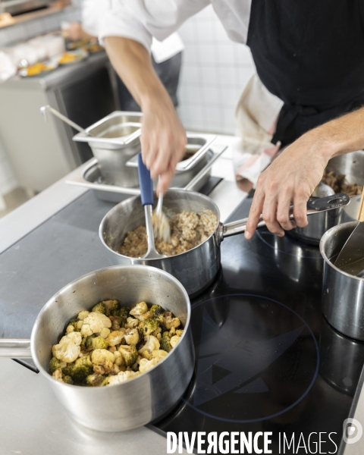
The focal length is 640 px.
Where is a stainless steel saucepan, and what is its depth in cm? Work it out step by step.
Location: (201, 255)
Edges: (103, 243), (349, 200)
Apparent span = √((349 - 103)² + (243 - 200)²) = 250 px
Physical span ≈ 40.3 cm
Distance = focal length · physical span / apparent span = 640 · 40.3 / 250 = 103.2 cm
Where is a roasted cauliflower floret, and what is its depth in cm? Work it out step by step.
Location: (122, 377)
Edges: (108, 381), (139, 372)
Apparent span = √((139 - 108)² + (381 - 372)²) = 32 px
Physical span ≈ 4.2 cm
Distance = focal length · physical span / apparent span = 640 · 4.2 / 32 = 84.0 cm
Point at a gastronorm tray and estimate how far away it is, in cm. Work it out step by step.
Location: (114, 192)
Edges: (66, 183), (210, 169)
Apparent span = √((210 - 66)² + (183 - 169)²) = 145 px
Physical span ≈ 29.5 cm
Distance = focal length · physical span / apparent span = 640 · 29.5 / 145 = 130.2 cm
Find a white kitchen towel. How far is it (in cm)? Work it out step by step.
Location: (255, 131)
Edges: (248, 189), (257, 75)
Apparent span = √((257 - 248)² + (189 - 75)²) = 114 px
Physical span ≈ 25.3 cm
Distance = focal length · physical span / apparent span = 640 · 25.3 / 114 = 142.0 cm
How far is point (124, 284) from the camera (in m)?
0.980
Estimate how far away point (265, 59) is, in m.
1.252
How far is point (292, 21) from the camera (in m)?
1.164
